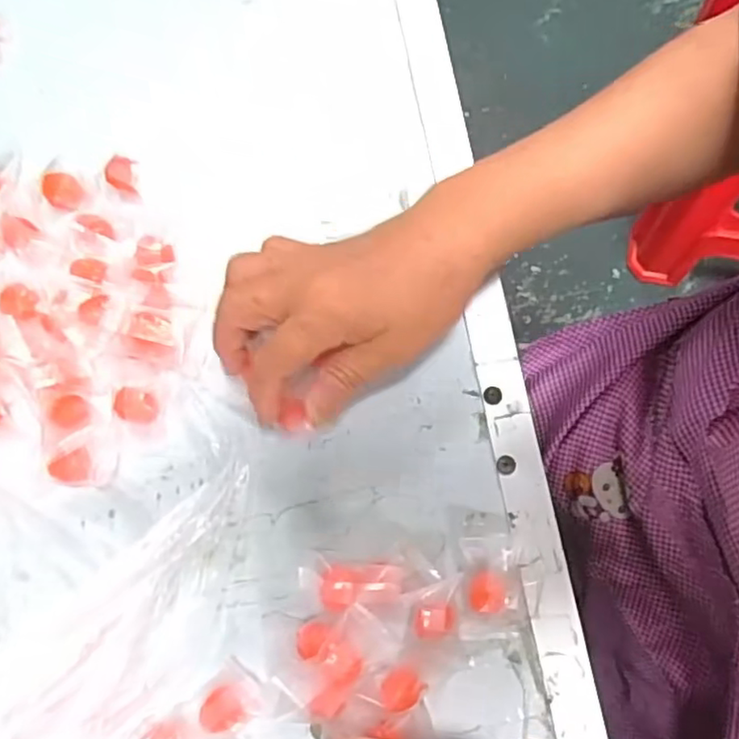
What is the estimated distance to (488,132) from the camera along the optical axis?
1131 mm

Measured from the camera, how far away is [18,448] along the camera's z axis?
1.244 feet

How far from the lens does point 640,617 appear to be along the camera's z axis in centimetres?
37.9

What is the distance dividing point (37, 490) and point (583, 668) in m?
0.306

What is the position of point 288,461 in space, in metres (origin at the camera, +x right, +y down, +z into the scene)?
(-0.041, 0.052, 0.350)

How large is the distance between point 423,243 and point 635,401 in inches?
7.20

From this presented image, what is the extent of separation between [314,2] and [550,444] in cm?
31.8

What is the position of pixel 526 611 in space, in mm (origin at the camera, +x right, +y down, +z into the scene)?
(80, 124, 304)

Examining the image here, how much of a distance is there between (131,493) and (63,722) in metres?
0.115

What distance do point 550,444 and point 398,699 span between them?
179 millimetres

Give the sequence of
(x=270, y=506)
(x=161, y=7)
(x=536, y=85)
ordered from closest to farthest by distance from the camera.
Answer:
(x=270, y=506) → (x=161, y=7) → (x=536, y=85)

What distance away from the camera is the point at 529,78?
1154 millimetres

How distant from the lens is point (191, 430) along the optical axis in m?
0.365

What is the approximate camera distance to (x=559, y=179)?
0.310 m

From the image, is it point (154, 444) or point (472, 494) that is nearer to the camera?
point (472, 494)

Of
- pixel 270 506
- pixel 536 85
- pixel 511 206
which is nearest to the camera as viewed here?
pixel 511 206

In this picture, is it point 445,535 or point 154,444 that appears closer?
point 445,535

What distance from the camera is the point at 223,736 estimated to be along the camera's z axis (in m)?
0.309

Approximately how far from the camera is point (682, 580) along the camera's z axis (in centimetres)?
34.3

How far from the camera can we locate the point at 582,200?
32.1cm

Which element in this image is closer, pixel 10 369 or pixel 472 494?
pixel 472 494

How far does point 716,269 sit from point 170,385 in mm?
915

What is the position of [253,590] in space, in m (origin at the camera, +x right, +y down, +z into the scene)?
(-0.059, 0.117, 0.335)
